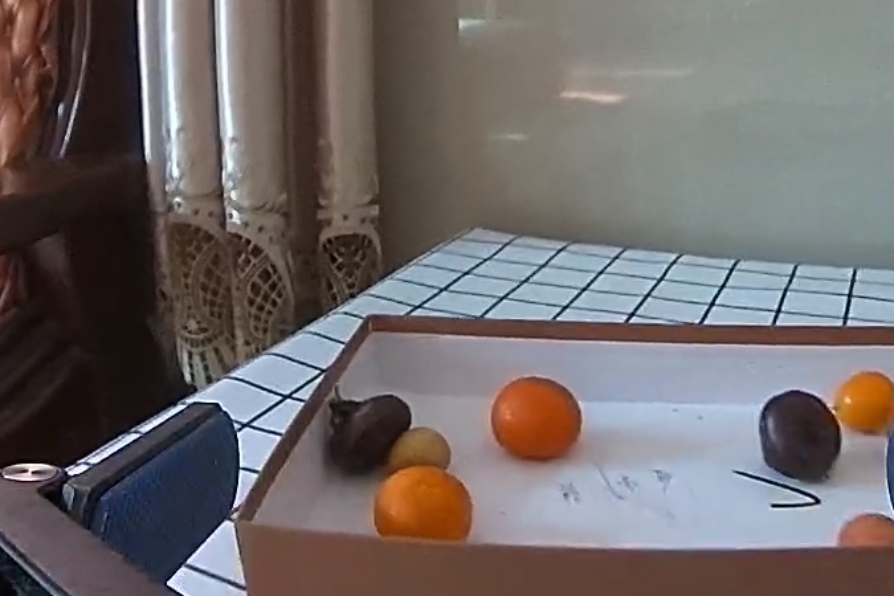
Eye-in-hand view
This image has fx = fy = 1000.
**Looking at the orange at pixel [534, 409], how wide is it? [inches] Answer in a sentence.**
Measured across, the orange at pixel [534, 409] comes to 1.7 inches.

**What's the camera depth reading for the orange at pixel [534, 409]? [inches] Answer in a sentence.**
In this image, the depth of the orange at pixel [534, 409] is roughly 18.1 inches.

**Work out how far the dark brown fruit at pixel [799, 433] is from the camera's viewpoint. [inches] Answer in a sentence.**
The dark brown fruit at pixel [799, 433] lies at roughly 17.2 inches from the camera.

